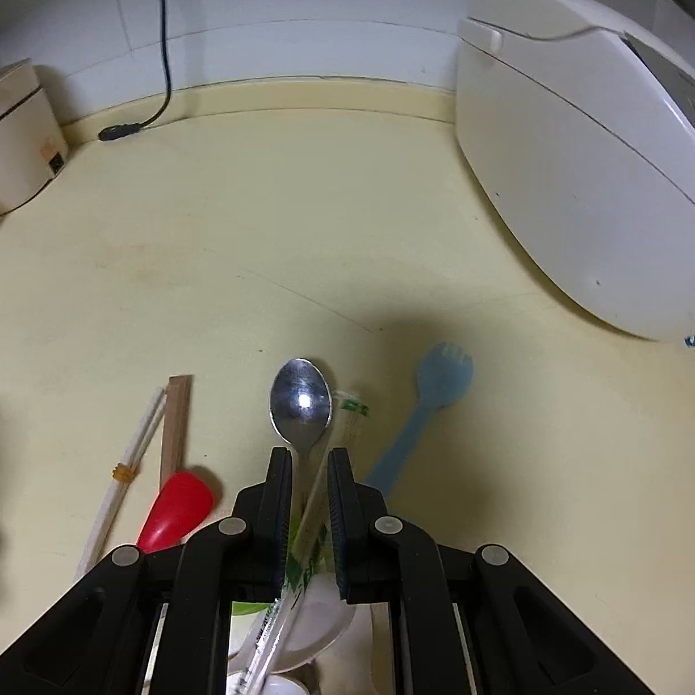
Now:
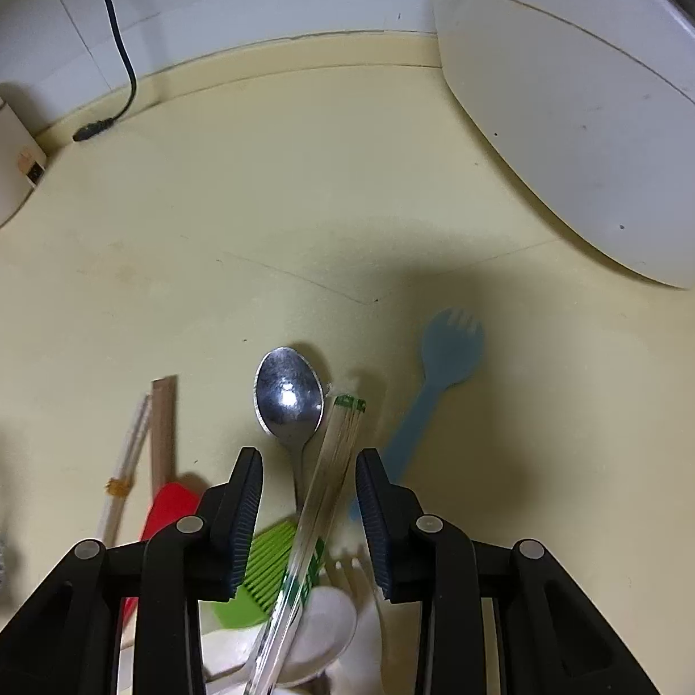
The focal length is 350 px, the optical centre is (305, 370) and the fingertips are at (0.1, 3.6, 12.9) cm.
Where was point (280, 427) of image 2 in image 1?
[291, 429]
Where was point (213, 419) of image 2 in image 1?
[225, 418]
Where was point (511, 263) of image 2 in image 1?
[501, 308]
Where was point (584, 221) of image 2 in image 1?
[568, 277]
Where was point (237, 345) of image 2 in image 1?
[251, 353]
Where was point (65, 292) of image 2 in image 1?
[80, 283]
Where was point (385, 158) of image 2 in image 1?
[395, 203]
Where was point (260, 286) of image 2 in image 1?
[276, 304]
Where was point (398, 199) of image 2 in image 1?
[405, 241]
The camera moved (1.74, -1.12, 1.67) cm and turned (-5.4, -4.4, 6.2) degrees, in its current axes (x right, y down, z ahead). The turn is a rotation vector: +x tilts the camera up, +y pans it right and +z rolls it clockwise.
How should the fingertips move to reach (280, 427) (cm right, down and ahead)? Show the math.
In image 1: (291, 429)
Lens distortion: small
With the camera's turn undone = (291, 429) rotated by (5.4, 4.4, -6.2) degrees = (322, 395)
Shift in x = 322 - 280 = 42 px
Pixels from centre = 322 - 305 = 17 px
Depth = (focal length * move right - pixels from centre * move ahead) / shift = (350 * 1.74 - 17 * 1.67) / 42 = (609 - 28.39) / 42 = 580.61 / 42 = 13.8 cm
Right of the camera = (x - centre x) * depth / focal length = (280 - 305) * 13.8 / 350 = -1.0 cm
Down from the camera = (y - centre y) * depth / focal length = (427 - 370) * 13.8 / 350 = 2.2 cm
From the fingertips = (right, down, depth) - fingertips = (-1.0, 2.2, 13.8) - (0.1, 3.6, 12.9) = (-1.1, -1.4, 0.9) cm
Between the fingers? maybe
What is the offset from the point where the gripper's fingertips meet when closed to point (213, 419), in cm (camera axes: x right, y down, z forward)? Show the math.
In image 1: (225, 418)
Lens distortion: small
With the camera's turn undone = (225, 418) rotated by (5.4, 4.4, -6.2) degrees = (257, 391)
Shift in x = 257 - 213 = 44 px
Pixels from centre = 257 - 305 = -48 px
Depth = (focal length * move right - pixels from centre * move ahead) / shift = (350 * 1.74 - (-48) * 1.67) / 44 = (609 - (-80.16)) / 44 = 689.16 / 44 = 15.7 cm
Right of the camera ≈ -4.3 cm
Down from the camera ≈ 2.3 cm
From the fingertips = (right, down, depth) - fingertips = (-4.3, 2.3, 15.7) - (0.1, 3.6, 12.9) = (-4.4, -1.3, 2.8) cm
Between the fingers? no
